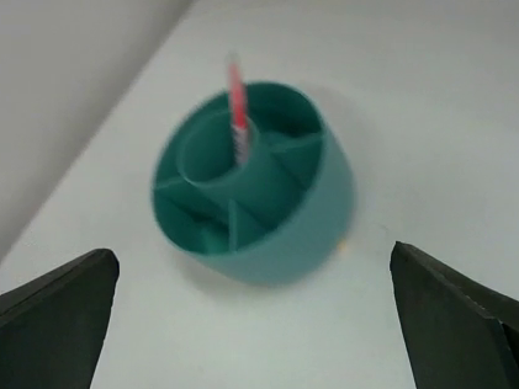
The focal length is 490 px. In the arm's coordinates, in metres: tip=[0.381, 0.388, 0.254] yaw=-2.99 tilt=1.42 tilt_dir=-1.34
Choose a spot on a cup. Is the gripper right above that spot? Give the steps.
Cup: at (248, 186)
Going straight down, the gripper lands at: (407, 378)
Gap right in the picture ≈ -0.073 m
Gap up in the picture ≈ 0.117 m
Picture right, in the arm's axes = (cos(yaw), sin(yaw)) = (cos(-2.99), sin(-2.99)) = (-0.989, -0.151)
Picture up, in the arm's axes = (-sin(yaw), cos(yaw)) = (0.151, -0.989)
Move = gap right × picture right + gap up × picture up = -0.073 × (-0.989, -0.151) + 0.117 × (0.151, -0.989) = (0.090, -0.105) m
New position = tip + move = (0.381, 0.388) + (0.090, -0.105) = (0.471, 0.283) m
Distance to move = √(0.090² + (-0.105)²) = 0.138 m
Lined up (within 0.02 m)? 0.138 ≥ 0.02, so no
